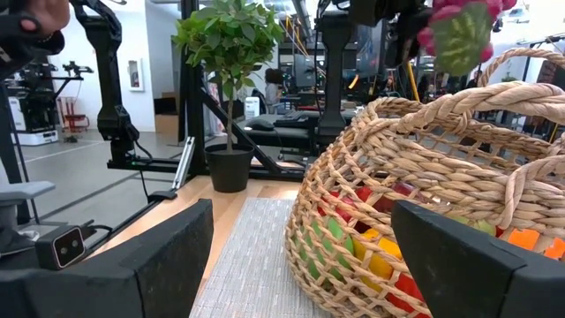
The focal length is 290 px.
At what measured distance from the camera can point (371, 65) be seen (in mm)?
1161

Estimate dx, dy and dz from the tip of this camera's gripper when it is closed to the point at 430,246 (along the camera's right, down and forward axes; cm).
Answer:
(3.4, 0.7, -2.4)

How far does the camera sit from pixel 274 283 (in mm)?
375

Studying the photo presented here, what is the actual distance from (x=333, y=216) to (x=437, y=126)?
0.272 m

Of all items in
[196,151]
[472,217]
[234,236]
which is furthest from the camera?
[196,151]

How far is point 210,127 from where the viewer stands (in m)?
0.763

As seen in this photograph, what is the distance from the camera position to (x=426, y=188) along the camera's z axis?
0.221 meters

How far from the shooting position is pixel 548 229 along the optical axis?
190 mm

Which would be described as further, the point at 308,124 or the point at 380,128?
the point at 308,124

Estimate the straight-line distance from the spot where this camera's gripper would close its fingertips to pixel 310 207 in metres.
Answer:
0.214

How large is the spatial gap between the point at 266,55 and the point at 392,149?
16.80 inches

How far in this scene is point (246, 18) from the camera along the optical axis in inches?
21.78

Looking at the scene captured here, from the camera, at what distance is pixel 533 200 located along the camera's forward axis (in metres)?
0.190

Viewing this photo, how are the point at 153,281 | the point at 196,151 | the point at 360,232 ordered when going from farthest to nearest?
the point at 196,151 → the point at 360,232 → the point at 153,281

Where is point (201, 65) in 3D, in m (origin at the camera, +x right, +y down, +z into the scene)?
(-0.190, -0.228, 0.690)

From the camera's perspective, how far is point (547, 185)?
0.188m

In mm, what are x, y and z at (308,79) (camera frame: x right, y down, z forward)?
(412, -1174, 4181)

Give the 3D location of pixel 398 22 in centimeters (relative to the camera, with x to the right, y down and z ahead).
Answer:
(14.8, -17.2, 35.5)

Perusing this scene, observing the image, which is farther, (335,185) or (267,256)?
(267,256)

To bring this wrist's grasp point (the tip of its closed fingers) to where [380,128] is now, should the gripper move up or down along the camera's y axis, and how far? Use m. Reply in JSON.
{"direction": "up", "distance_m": 0.048}

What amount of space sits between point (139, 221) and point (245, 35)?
40.3cm

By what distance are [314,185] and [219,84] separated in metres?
0.408

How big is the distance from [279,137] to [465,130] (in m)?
0.759

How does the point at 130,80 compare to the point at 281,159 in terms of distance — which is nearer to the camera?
the point at 281,159

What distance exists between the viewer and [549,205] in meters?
0.189

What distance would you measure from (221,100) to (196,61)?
13.8 cm

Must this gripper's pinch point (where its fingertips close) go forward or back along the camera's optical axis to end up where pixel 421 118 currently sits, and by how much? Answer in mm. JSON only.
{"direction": "forward", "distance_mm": 96}
